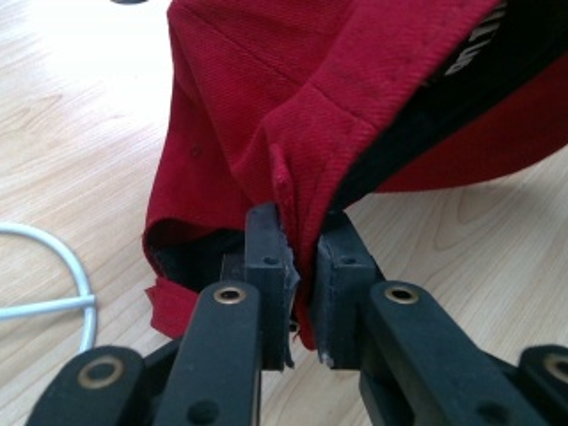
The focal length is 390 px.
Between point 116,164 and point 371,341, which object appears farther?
point 116,164

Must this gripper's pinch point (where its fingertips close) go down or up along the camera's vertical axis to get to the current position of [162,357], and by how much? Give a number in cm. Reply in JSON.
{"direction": "down", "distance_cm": 1.9}

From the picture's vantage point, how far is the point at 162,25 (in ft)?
1.132

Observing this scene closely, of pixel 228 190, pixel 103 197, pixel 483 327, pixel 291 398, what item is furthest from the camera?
pixel 103 197

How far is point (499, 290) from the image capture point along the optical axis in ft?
0.714

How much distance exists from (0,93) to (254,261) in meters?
0.304

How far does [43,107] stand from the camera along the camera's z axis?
0.269 meters

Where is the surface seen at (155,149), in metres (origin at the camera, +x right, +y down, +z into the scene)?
(-0.088, -0.043, 0.255)

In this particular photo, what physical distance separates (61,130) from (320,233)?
243 mm

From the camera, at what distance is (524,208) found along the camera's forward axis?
25.4 cm

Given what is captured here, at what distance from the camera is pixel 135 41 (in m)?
0.327

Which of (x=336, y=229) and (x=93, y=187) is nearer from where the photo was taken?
(x=336, y=229)

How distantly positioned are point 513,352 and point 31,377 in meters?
0.232

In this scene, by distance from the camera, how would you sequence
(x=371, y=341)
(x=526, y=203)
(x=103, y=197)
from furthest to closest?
(x=526, y=203), (x=103, y=197), (x=371, y=341)

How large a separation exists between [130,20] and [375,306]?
1.232 ft

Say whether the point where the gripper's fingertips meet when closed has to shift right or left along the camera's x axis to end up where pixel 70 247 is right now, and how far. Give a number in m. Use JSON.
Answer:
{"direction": "left", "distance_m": 0.122}

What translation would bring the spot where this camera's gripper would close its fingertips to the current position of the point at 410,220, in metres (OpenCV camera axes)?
(0.075, -0.002, 0.127)

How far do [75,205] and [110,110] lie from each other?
86 millimetres

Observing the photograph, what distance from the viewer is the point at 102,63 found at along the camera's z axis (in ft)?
1.003

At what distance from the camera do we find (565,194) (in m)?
0.264

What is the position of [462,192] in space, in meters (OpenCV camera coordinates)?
(0.114, -0.013, 0.257)

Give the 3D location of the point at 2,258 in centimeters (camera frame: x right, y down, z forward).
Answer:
(-15.5, 2.5, 19.8)

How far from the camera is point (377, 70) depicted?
0.079 meters

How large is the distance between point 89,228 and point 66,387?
0.185 metres

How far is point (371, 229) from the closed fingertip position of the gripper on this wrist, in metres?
0.130

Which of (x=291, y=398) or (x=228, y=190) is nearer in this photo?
(x=228, y=190)

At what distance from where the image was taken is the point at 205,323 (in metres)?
0.064
